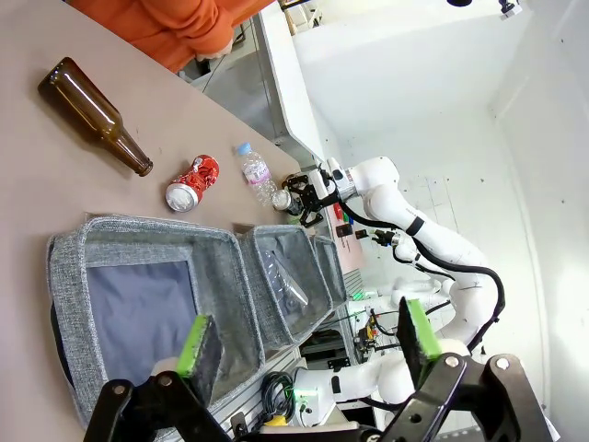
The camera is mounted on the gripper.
the Bottle bin at (156,231) distance from lens:
374mm
depth at the spot at pixel (352,88):
2398mm
the spot at pixel (404,286) z-depth:
2931mm
the spot at pixel (135,267) z-depth:
395mm
farther one between the spot at pixel (222,21) and the spot at pixel (63,216):
the spot at pixel (222,21)
